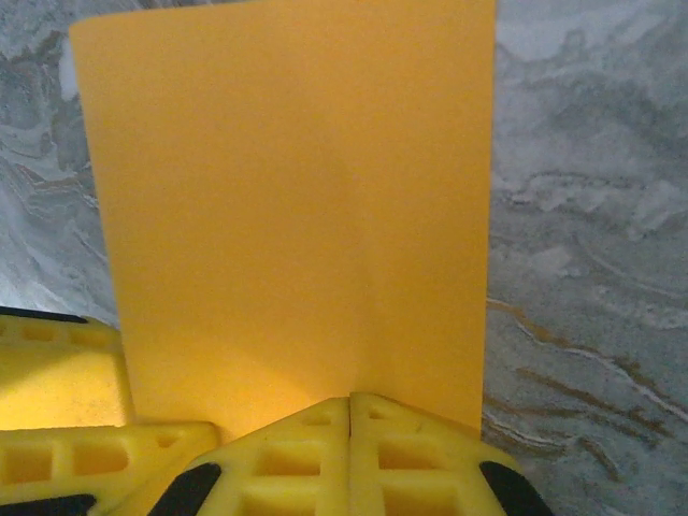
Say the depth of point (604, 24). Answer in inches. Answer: 2 inches.
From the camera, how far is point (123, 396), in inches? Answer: 5 inches.
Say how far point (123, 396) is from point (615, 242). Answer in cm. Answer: 13 centimeters.
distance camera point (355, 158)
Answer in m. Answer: 0.08 meters.
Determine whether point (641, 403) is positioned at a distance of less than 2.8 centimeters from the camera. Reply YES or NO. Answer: NO.
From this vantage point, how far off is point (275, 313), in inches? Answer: 4 inches.
